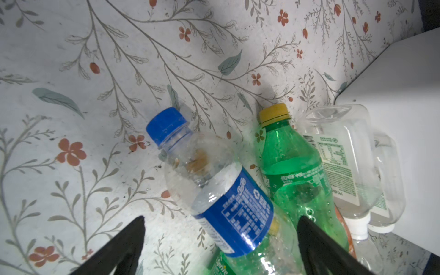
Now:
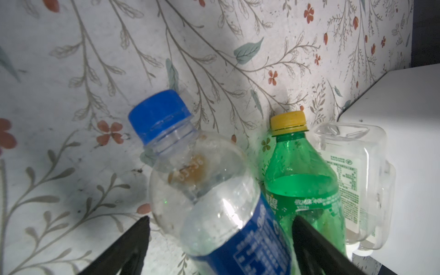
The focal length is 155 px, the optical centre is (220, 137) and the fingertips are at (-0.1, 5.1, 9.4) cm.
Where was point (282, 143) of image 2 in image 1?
[272, 132]
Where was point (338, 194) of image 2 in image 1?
[321, 168]
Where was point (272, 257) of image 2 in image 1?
[252, 214]
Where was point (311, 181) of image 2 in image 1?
[293, 159]
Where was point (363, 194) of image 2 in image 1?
[353, 168]
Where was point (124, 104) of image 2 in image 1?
[143, 122]
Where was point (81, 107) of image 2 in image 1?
[117, 128]
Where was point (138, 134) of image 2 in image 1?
[153, 140]
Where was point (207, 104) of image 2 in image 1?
[202, 111]
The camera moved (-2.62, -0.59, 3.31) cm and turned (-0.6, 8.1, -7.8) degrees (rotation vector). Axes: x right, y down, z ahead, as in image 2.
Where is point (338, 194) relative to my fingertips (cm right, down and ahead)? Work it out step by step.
Match in image 1: (321, 168)
Lens distortion: small
Corrected for the turn = (321, 168) rotated by (0.6, -8.1, 7.8) degrees = (288, 175)
Shift in x = 288 - 338 = -50 px
Pixels from centre = 288 - 220 = 68 px
Depth = (focal length * move right - pixels from centre * move ahead) / shift = (155 * (-2.62) - 68 * 3.31) / (-50) = (-406.1 - 225.08) / (-50) = -631.18 / (-50) = 12.6 cm
Right of the camera ≈ 9.7 cm
Down from the camera ≈ 4.3 cm
Offset = (right, down, depth) - fingertips = (9.7, 4.3, 12.6) - (-0.1, 5.1, 9.4) = (9.8, -0.8, 3.2) cm
Between the fingers? no
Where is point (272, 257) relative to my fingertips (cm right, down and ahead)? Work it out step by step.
Match in image 1: (252, 214)
Lens distortion: small
Corrected for the turn = (252, 214) rotated by (0.6, -8.1, 7.8) degrees = (219, 213)
Shift in x = 219 - 272 = -53 px
Pixels from centre = 219 - 220 = -1 px
Depth = (focal length * move right - pixels from centre * move ahead) / shift = (155 * (-2.62) - (-1) * 3.31) / (-53) = (-406.1 - (-3.31)) / (-53) = -402.79 / (-53) = 7.6 cm
Right of the camera ≈ 2.6 cm
Down from the camera ≈ 5.5 cm
Offset = (right, down, depth) - fingertips = (2.6, 5.5, 7.6) - (-0.1, 5.1, 9.4) = (2.7, 0.4, -1.8) cm
Between the fingers? maybe
